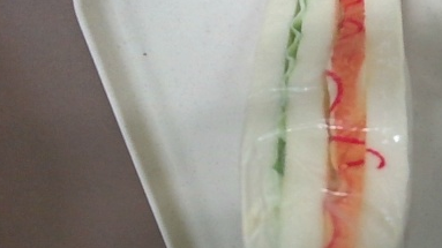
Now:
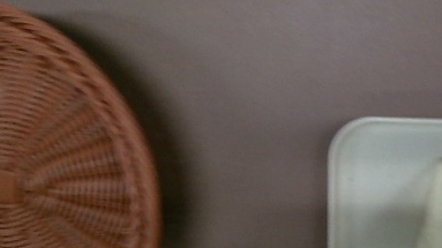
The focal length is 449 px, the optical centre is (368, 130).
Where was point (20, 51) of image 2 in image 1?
out of view
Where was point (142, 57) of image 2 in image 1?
out of view
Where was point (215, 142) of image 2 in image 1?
out of view
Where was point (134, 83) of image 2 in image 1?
out of view
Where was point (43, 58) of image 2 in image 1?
out of view
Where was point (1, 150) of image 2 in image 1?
out of view
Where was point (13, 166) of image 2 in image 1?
out of view
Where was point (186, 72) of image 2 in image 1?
out of view
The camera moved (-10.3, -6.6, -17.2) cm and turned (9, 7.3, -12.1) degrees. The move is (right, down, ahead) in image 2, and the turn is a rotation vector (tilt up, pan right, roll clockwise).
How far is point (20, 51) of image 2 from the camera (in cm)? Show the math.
Match in image 1: out of view, so can't triangulate
Depth ≈ 34.4 cm
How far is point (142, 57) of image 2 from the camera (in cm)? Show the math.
Match in image 1: out of view, so can't triangulate
Depth ≈ 35.4 cm
